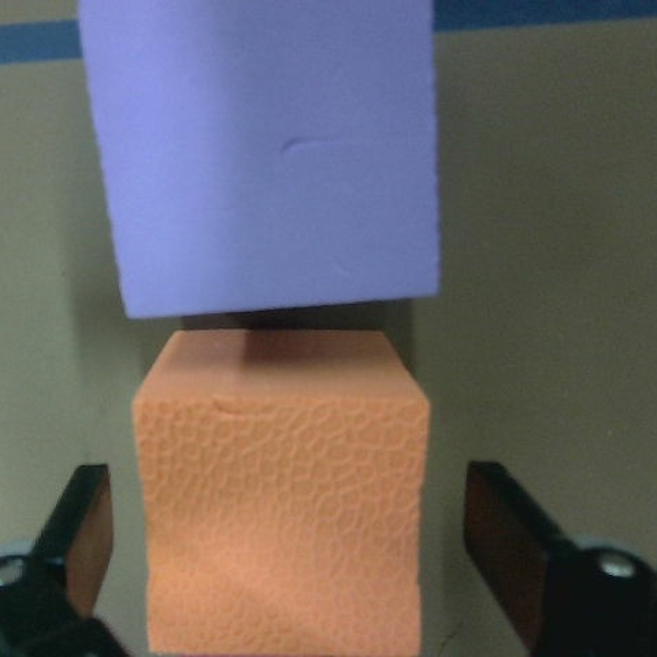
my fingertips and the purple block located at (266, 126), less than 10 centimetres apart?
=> yes
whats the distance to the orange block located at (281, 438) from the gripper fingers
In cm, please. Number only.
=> 3
